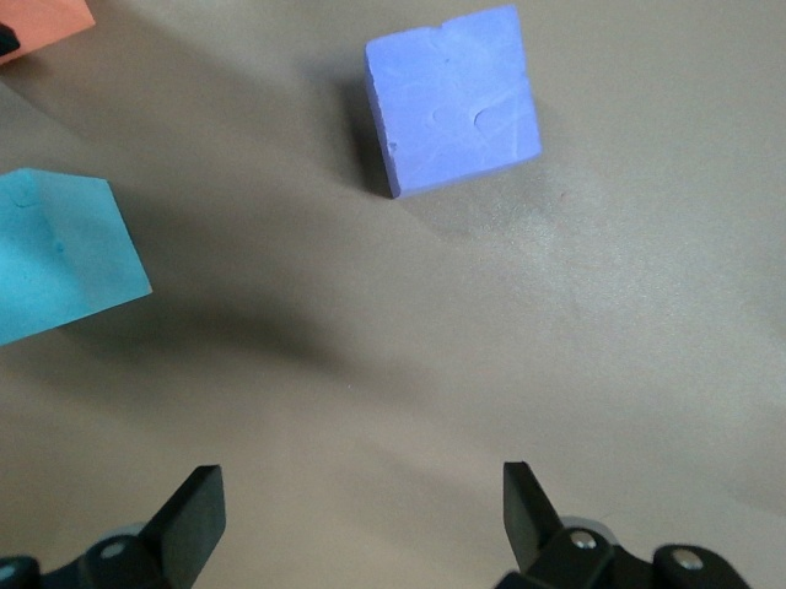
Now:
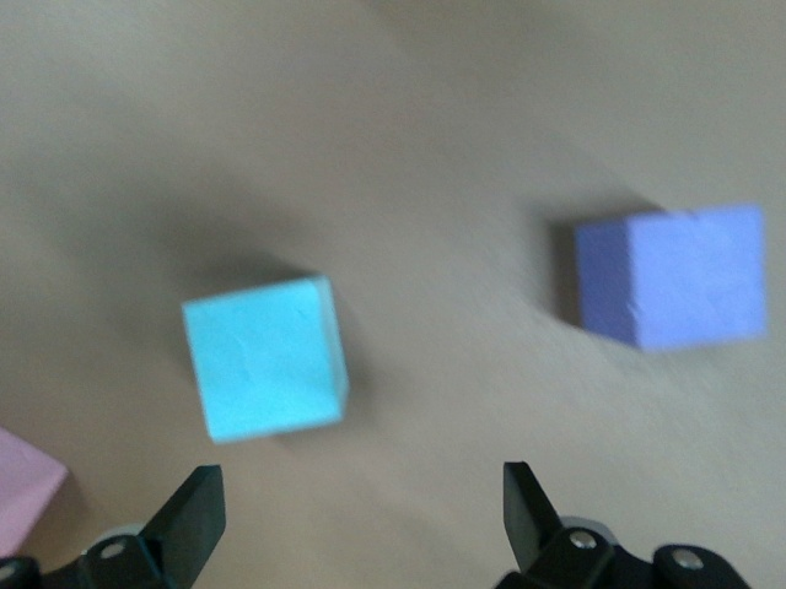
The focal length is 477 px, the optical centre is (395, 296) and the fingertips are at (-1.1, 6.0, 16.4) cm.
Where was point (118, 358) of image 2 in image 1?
out of view
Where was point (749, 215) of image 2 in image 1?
[503, 18]
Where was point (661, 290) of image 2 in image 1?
[418, 122]
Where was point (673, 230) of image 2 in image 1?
[416, 47]
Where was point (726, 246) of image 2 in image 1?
[482, 58]
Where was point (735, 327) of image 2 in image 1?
[509, 152]
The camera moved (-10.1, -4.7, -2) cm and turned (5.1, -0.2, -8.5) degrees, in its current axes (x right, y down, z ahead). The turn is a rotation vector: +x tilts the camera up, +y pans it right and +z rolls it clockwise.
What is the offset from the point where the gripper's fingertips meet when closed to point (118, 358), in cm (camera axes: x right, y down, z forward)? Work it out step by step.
Match in image 1: out of view, so can't triangulate
Estimated depth ≈ 26.4 cm
Right of the camera ≈ -15.5 cm
Down from the camera ≈ 3.5 cm
From the fingertips = (right, down, depth) − fingertips = (-15.5, 3.5, 26.4) − (-1.1, 6.0, 16.4) = (-14.4, -2.5, 10.0) cm
If I closed now, would that point be between the fingertips? no
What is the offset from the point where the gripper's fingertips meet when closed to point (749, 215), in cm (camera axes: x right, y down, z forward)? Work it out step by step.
Match in image 1: (503, 18)
Lens distortion: small
Without the rotation = (503, 18) rotated by (-5.1, 0.2, 8.5) degrees = (535, 90)
Parallax in x = 535 − 749 = -214 px
Pixels from centre = 535 − 395 = 140 px
Depth = (focal length × move right − pixels from centre × move ahead) / parallax = (477 × (-10.1) − 140 × (-2)) / (-214) = (-4817.7 − (-280)) / (-214) = -4537.7 / (-214) = 21.2 cm
Right of the camera ≈ 16.0 cm
Down from the camera ≈ -3.7 cm
From the fingertips = (right, down, depth) − fingertips = (16.0, -3.7, 21.2) − (-1.1, 6.0, 16.4) = (17.1, -9.7, 4.8) cm
If I closed now, would that point be between the fingertips? no
